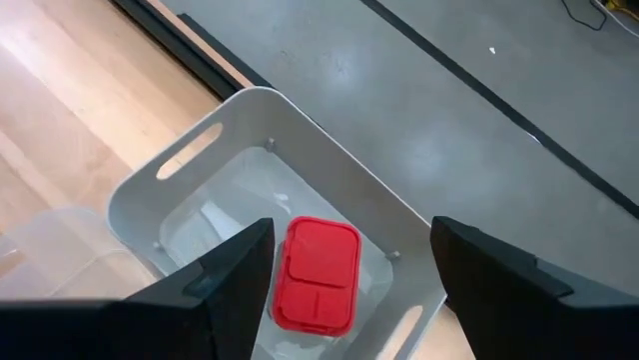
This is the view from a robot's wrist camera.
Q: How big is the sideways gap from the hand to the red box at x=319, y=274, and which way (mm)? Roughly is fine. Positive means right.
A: -10
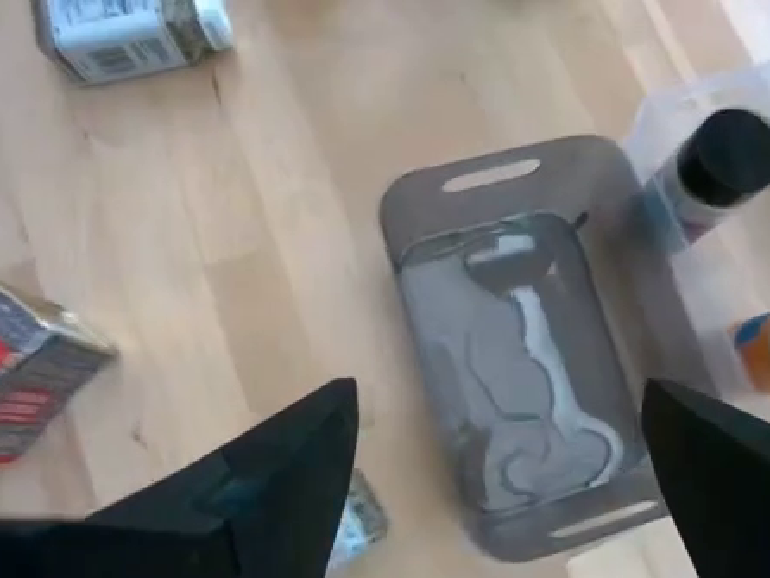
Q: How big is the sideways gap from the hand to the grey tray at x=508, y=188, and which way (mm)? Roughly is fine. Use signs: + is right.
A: 21
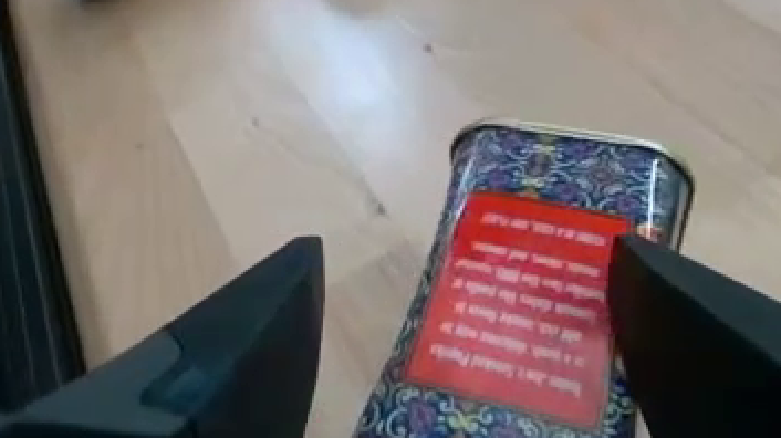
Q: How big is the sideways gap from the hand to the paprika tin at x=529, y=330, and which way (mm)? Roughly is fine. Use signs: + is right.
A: 8
